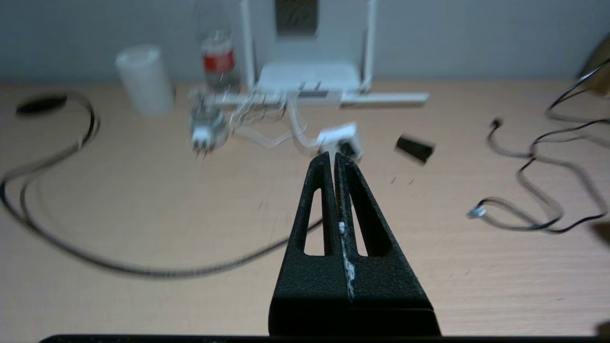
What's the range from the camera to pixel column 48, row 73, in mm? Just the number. 743
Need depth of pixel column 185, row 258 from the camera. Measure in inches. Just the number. 14.8
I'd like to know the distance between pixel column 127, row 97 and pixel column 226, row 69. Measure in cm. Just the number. 23.3
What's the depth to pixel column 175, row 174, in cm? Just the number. 49.0
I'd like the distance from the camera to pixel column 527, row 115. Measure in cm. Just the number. 59.5
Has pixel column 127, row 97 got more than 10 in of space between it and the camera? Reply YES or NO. YES
